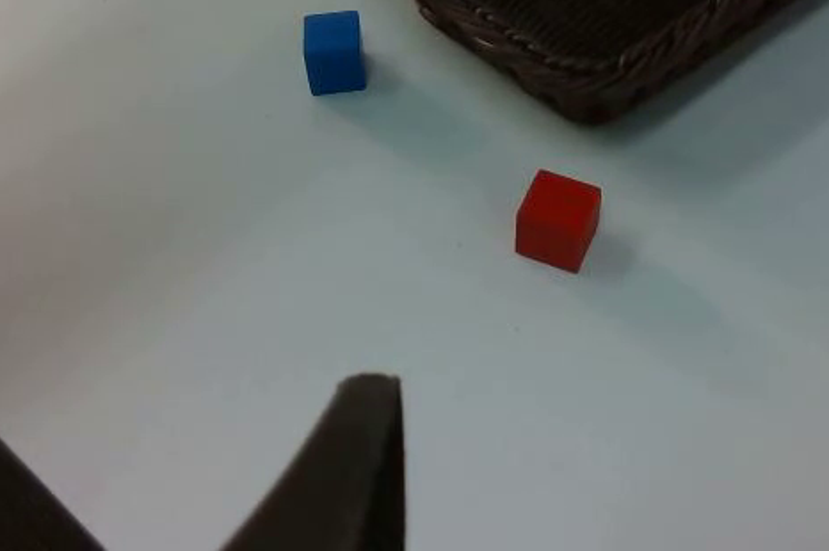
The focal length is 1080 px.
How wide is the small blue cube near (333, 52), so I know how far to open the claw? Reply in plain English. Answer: Just about 2.8 centimetres.
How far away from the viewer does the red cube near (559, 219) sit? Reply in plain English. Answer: Around 45.5 centimetres.
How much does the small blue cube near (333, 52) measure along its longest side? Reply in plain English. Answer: I'd guess 4.0 centimetres.
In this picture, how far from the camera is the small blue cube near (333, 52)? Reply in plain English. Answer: Close to 52.8 centimetres.
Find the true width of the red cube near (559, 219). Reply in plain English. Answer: It measures about 3.4 centimetres.
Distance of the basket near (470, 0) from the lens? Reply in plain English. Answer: It's about 49.6 centimetres away.
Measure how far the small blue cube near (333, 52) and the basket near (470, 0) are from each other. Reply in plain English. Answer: Somewhere around 7.6 centimetres.
